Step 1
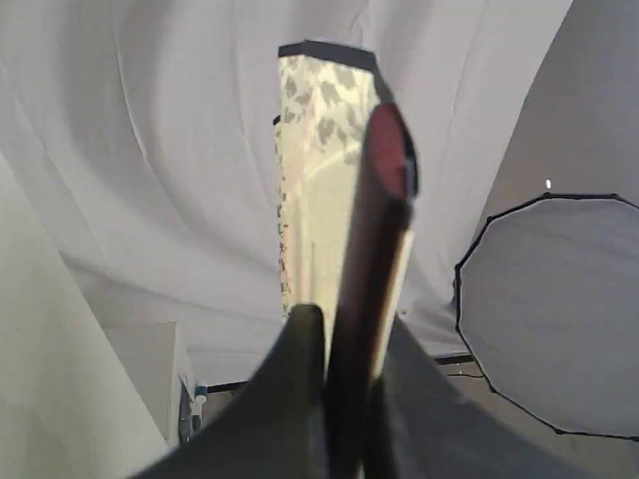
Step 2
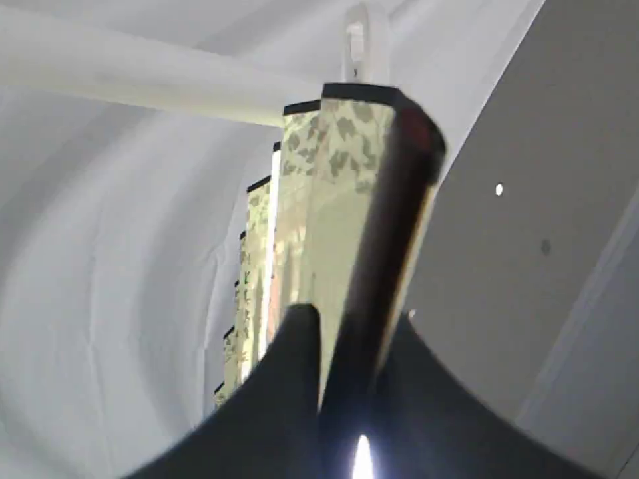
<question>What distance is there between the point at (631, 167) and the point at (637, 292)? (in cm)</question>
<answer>75 cm</answer>
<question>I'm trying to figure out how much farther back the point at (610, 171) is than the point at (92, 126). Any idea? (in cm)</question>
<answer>174 cm</answer>
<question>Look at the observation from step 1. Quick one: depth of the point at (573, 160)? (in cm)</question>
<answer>230 cm</answer>
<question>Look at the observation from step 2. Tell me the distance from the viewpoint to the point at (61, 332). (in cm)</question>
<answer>144 cm</answer>
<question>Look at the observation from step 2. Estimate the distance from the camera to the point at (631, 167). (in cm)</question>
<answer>295 cm</answer>
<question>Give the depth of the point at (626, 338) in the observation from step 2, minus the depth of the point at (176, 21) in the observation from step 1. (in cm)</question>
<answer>225 cm</answer>
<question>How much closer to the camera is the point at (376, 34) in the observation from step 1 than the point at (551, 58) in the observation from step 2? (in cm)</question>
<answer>137 cm</answer>
